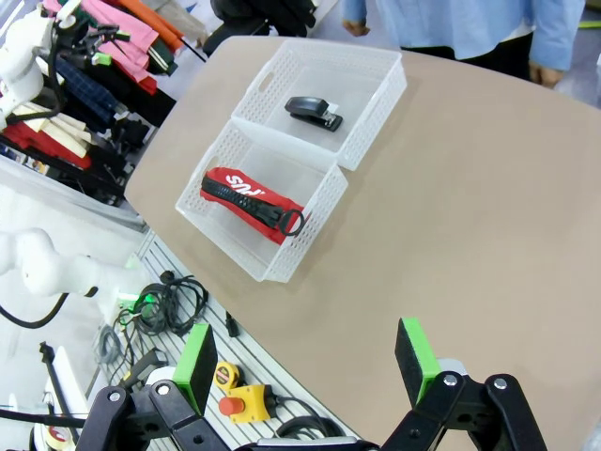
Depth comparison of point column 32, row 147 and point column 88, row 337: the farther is point column 88, row 337.
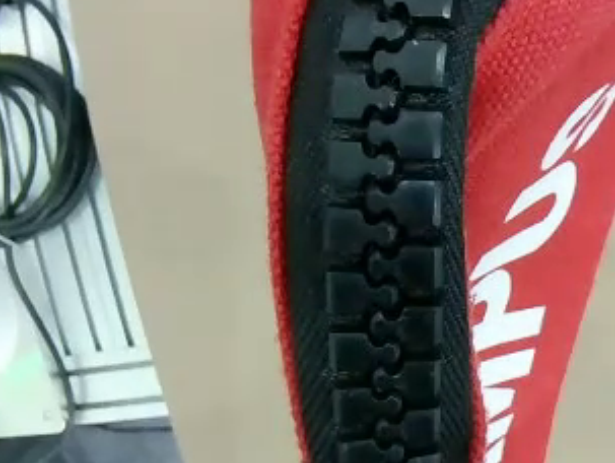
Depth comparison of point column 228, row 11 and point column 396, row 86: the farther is point column 228, row 11.
